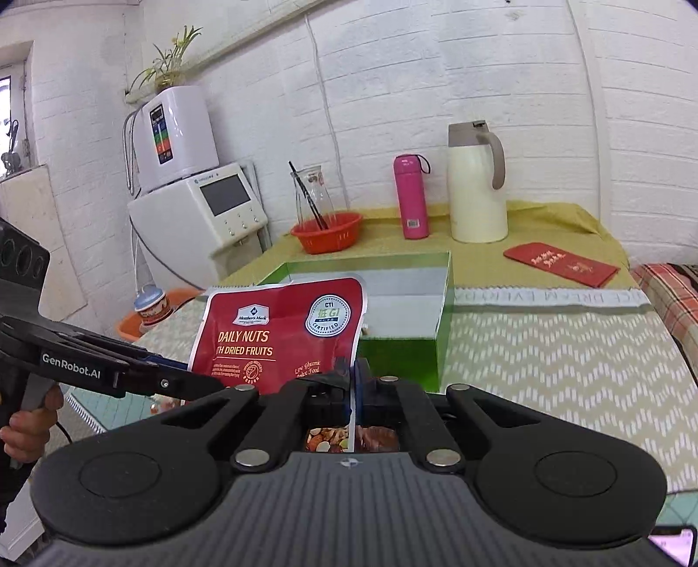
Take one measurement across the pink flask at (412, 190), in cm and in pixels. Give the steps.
Physical span: about 19.9 cm
Edge pixels: (412, 154), (412, 239)
Apparent span = 239 - 154 = 85 px
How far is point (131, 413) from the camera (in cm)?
34.2
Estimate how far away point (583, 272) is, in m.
0.43
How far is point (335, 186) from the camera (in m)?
0.87
